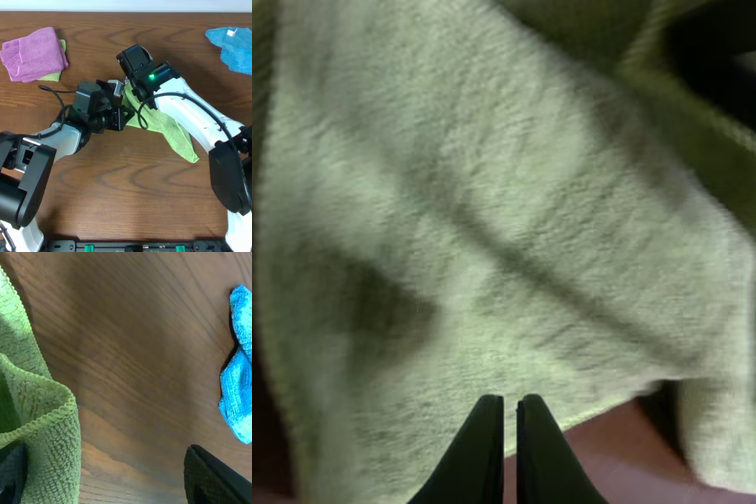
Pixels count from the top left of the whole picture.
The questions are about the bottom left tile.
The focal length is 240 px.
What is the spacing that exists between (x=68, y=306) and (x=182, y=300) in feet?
0.45

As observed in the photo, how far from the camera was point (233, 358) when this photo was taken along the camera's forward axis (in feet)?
1.05

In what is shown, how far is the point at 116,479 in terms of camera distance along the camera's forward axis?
9.32 inches

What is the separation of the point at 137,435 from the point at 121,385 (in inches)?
2.28

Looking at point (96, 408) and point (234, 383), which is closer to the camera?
point (96, 408)

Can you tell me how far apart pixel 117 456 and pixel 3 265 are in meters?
0.19

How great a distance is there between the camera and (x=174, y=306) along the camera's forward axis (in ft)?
0.85

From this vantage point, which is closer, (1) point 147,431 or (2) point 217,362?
(1) point 147,431

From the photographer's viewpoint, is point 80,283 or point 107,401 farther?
point 107,401

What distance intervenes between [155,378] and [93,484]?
4.69 inches

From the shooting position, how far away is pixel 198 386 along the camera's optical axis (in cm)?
29.9

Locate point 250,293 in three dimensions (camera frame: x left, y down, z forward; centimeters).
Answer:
(-15.7, -10.7, 31.6)

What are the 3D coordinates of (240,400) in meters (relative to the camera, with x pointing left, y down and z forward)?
(-0.142, 0.028, 0.315)

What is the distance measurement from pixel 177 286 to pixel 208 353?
9.3 cm

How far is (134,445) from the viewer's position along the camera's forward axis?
246 millimetres

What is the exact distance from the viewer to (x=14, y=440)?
0.275 ft

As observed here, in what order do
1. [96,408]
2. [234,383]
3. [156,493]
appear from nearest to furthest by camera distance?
[96,408] < [156,493] < [234,383]

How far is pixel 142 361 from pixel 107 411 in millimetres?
60

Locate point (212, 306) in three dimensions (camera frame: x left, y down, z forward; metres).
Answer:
(-0.104, -0.087, 0.299)

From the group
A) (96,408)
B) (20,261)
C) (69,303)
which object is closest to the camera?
(20,261)

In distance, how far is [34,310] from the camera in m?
0.17

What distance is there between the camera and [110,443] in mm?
227

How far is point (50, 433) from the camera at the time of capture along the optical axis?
0.09 meters
